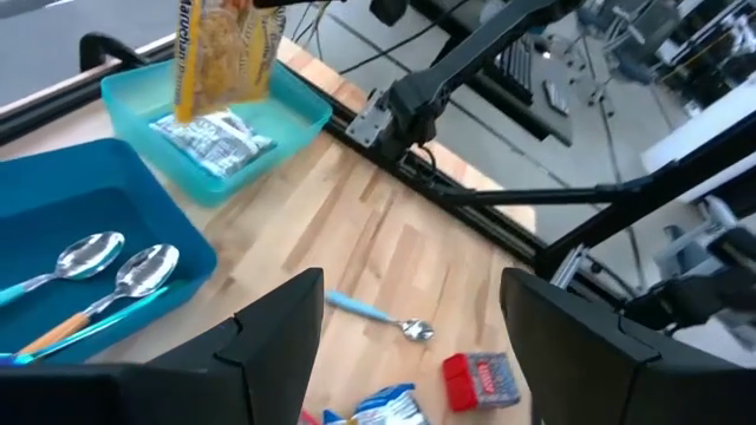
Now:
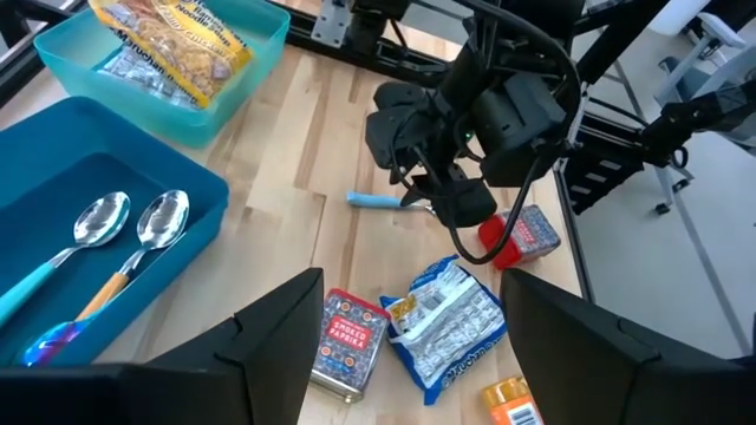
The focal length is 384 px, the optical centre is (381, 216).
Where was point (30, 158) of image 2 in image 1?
[50, 180]
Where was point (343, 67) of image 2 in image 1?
[365, 165]
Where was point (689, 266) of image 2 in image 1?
out of view
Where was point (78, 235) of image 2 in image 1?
[61, 264]
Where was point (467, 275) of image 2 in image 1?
[417, 411]
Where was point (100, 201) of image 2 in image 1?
[96, 237]
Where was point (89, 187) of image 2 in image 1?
[92, 217]
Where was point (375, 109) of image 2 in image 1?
[381, 212]
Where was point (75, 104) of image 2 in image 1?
[112, 144]
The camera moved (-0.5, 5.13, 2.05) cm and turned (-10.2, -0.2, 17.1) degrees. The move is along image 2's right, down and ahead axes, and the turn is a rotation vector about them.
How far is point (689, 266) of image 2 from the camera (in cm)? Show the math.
Same point in image 1: out of view, so can't triangulate
Estimated depth ≈ 195.9 cm
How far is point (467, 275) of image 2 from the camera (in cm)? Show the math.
Same point in image 1: (417, 411)
Lens distortion: small
With the camera's turn undone = (417, 411) rotated by (10.2, 0.2, -17.1) degrees = (458, 315)
Parallax in y = 315 - 275 = 40 px
Pixels from centre = 315 - 216 = 99 px
Depth = (focal length · move down - pixels from centre · move ahead) / parallax = (384 · 5.13 - 99 · 2.05) / 40 = (1969.92 - 202.95) / 40 = 1766.97 / 40 = 44.2 cm
